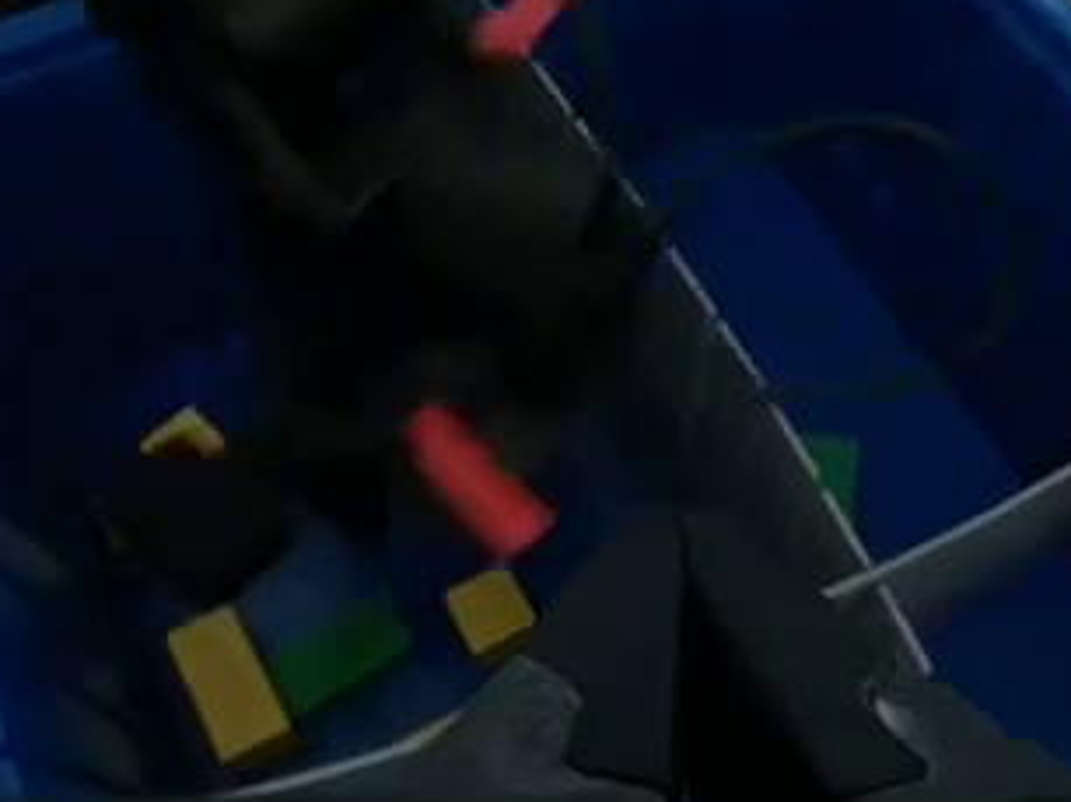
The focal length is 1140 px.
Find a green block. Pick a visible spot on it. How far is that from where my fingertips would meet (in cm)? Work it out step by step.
Where the fingertips would meet: pixel (677, 560), depth ≈ 10.9 cm
Green block: pixel (337, 660), depth ≈ 47.2 cm
Forward = object depth − fingertip depth = 47.2 − 10.9 = 36.3 cm
Right of the fingertips ≈ -10.6 cm
Down from the fingertips ≈ 10.4 cm
Distance = √(forward² + right² + down²) = √(36.3² + (-10.6)² + 10.4²) = 39.2 cm
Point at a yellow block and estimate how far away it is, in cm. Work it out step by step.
Location: (215, 656)
Edge pixels: (199, 621), (262, 758)
Span in the image = √((262 − 199)² + (758 − 621)²) = 151 px
Real span ≈ 6.0 cm
Distance = focal length × real span ÷ span in the image = 1140 × 6.0 ÷ 151 = 45.3 cm
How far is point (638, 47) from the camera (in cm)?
53.5
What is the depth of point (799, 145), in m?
0.582
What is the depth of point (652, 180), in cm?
58.8
